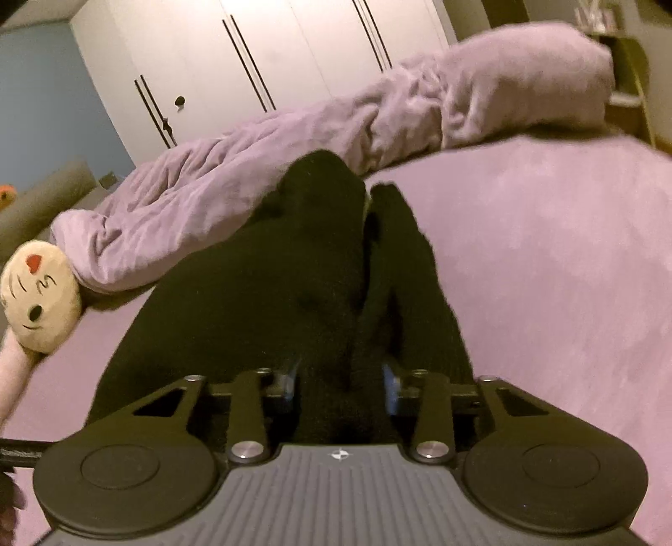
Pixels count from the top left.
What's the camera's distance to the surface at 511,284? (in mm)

211 millimetres

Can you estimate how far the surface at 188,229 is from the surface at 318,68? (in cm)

168.9 centimetres

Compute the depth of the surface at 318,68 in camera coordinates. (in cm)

161.7 centimetres

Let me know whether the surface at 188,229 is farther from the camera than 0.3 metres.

yes

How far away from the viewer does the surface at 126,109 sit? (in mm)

1728 millimetres

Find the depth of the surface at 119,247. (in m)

0.540 metres

